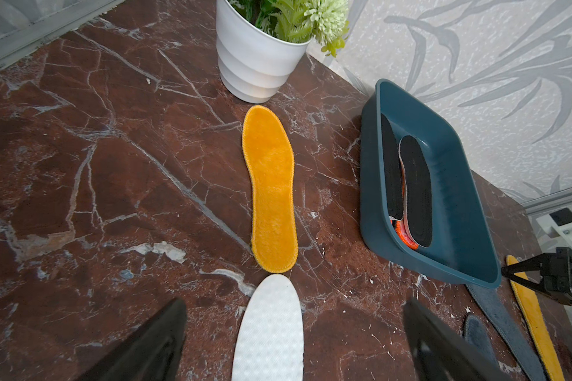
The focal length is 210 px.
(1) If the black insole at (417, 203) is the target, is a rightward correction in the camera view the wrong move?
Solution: no
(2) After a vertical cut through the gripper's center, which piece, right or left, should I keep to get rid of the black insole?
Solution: left
